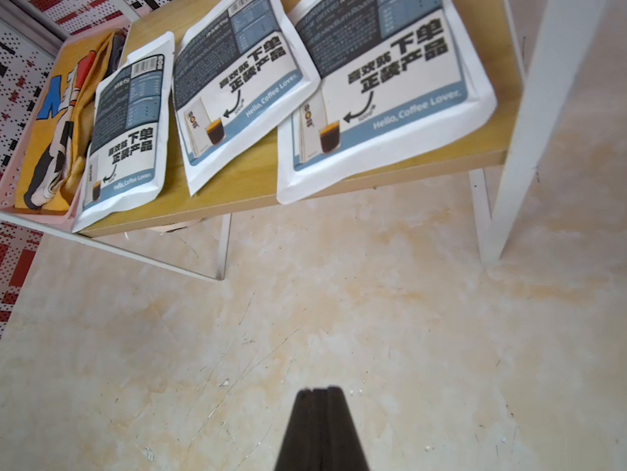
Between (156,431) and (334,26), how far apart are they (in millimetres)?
406

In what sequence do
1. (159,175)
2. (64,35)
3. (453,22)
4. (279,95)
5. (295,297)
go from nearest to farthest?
1. (453,22)
2. (279,95)
3. (159,175)
4. (295,297)
5. (64,35)

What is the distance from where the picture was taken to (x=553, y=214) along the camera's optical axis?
0.822 feet

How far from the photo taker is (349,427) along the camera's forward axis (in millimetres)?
79

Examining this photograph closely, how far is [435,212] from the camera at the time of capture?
0.29 meters

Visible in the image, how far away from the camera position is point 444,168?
0.435 feet

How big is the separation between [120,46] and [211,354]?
47.1 centimetres

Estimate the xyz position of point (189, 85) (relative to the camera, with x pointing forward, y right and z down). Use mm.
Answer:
(199, -79, -89)

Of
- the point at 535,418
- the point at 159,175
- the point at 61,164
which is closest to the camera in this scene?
the point at 159,175

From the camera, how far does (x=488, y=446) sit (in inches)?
8.86

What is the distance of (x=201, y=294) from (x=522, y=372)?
0.33m

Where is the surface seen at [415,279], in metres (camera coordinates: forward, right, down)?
(0.282, 0.093, 0.037)

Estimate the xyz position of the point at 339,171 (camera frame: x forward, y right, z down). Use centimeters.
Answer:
(14.2, 1.2, -2.7)

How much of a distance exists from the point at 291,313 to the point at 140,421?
22.5 cm

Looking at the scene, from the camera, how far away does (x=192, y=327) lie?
0.37m

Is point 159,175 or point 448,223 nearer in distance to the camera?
point 159,175

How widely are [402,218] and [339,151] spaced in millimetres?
185

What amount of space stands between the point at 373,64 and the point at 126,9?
61.8 cm

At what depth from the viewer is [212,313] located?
14.43 inches

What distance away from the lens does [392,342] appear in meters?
0.27

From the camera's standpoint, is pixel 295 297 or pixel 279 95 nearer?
pixel 279 95

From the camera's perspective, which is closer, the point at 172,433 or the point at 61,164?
the point at 172,433

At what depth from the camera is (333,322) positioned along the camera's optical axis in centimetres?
30.2
